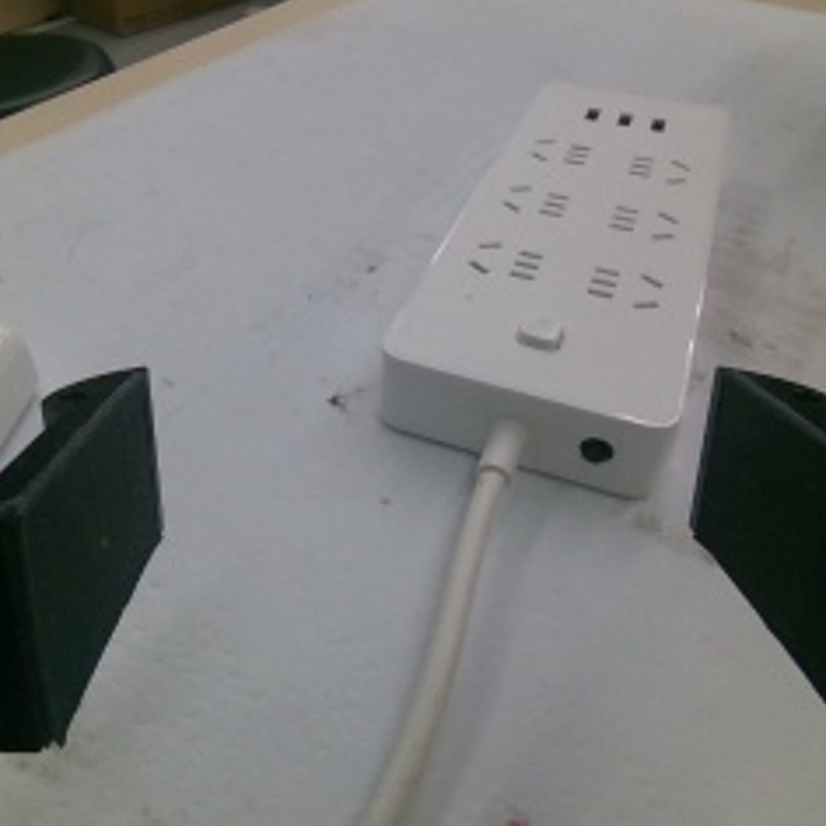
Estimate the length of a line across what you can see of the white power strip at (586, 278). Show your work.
True size: about 8.5 cm
Edge pixels: (446, 237), (698, 312)
Apparent size = sqrt((698 - 446)^2 + (312 - 237)^2) = 263 px
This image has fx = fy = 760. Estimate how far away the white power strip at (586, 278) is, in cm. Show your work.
Depth = focal length * true size / apparent size = 760 * 8.5 / 263 = 24.6 cm
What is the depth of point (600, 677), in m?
0.181
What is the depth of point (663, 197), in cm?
28.2
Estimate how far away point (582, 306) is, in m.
0.235
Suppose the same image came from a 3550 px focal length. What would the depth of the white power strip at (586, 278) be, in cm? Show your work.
Depth = focal length * true size / apparent size = 3550 * 8.5 / 263 = 114.7 cm
